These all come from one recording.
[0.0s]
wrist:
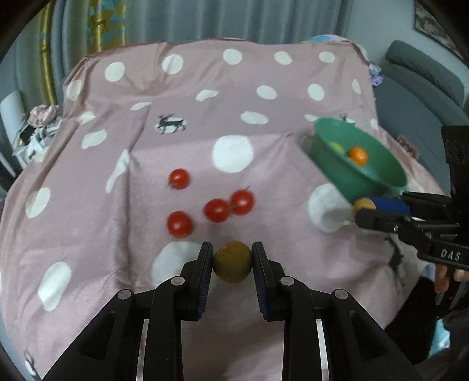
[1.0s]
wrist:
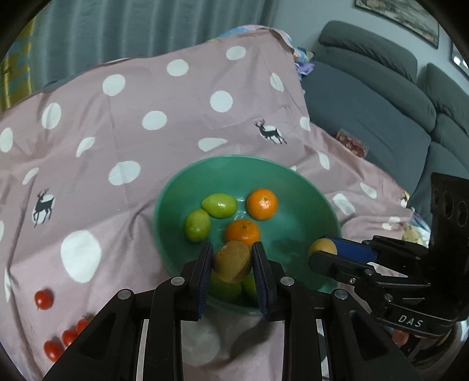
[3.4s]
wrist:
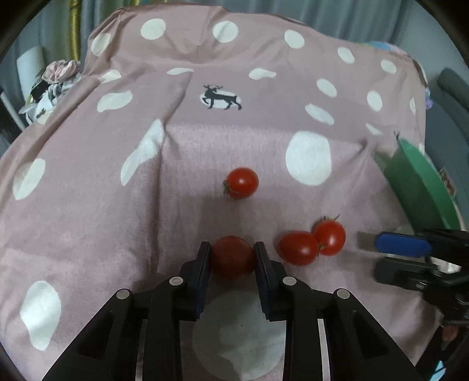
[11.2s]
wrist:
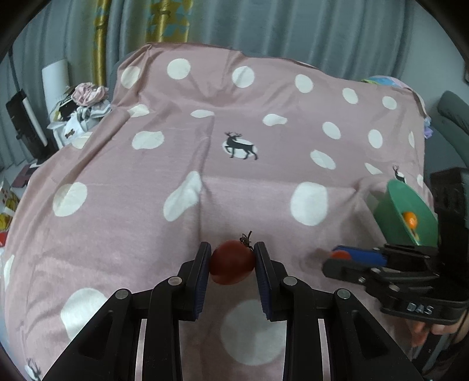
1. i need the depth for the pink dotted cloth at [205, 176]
It's 9 in away.
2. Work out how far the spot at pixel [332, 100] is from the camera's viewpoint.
It's about 19 in away.
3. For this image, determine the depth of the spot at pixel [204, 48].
Close to 15 in.
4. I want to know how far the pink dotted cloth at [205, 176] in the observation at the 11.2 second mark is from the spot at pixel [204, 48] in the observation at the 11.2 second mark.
17 in or so.
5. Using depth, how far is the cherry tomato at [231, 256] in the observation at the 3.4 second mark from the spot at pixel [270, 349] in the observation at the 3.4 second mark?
Best guess: 3 in.
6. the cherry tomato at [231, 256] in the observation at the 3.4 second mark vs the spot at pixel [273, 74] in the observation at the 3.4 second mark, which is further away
Probably the spot at pixel [273, 74] in the observation at the 3.4 second mark.
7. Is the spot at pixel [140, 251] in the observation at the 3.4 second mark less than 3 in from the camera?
Nope.
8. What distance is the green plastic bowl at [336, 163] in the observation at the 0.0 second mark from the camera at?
The green plastic bowl at [336, 163] in the observation at the 0.0 second mark sits about 9 in away.
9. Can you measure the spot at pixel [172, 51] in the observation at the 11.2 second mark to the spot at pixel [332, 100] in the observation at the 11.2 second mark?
Around 21 in, point to point.
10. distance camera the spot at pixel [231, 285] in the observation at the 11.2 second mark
I'd say 7 in.
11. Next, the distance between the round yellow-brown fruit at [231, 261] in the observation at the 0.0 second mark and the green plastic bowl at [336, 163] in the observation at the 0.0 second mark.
Straight line: 8 in.
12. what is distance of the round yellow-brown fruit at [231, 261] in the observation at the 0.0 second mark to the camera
Approximately 4 in.
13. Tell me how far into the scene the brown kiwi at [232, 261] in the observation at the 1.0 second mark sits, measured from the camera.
4 in.
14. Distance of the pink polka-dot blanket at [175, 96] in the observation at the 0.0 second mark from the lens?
The pink polka-dot blanket at [175, 96] in the observation at the 0.0 second mark sits about 18 in away.
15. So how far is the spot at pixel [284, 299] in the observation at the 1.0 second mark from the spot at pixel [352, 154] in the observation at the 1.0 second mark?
They're about 23 in apart.
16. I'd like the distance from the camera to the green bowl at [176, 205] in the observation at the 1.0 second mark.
Roughly 8 in.
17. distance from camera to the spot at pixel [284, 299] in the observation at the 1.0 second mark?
Approximately 3 in.
